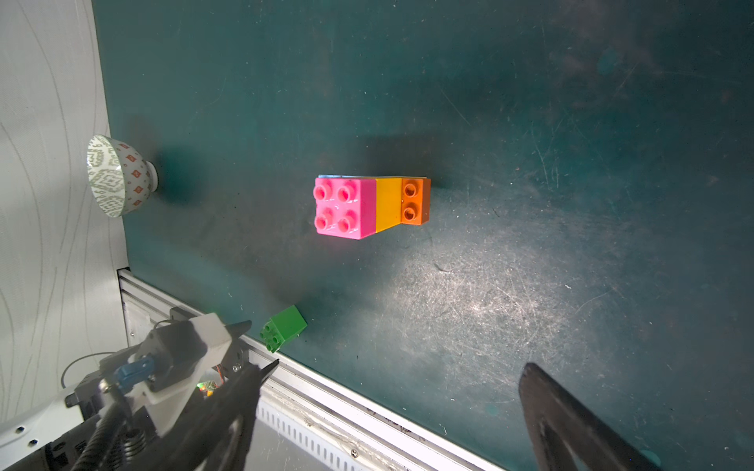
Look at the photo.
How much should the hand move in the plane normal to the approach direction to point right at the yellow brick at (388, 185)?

0.3 centimetres right, then 3.4 centimetres up.

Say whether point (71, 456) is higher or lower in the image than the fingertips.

Lower.

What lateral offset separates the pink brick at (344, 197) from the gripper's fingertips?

2.4 centimetres left.

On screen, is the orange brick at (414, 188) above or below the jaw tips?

Above.

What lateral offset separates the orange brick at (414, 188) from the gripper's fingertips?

2.2 centimetres right.

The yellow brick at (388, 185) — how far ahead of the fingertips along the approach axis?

11.0 centimetres.

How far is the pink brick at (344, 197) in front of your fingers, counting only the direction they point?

8.3 centimetres.

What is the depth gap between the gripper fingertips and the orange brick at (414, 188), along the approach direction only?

12.5 centimetres.

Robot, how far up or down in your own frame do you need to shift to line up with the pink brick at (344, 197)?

3.6 centimetres up.

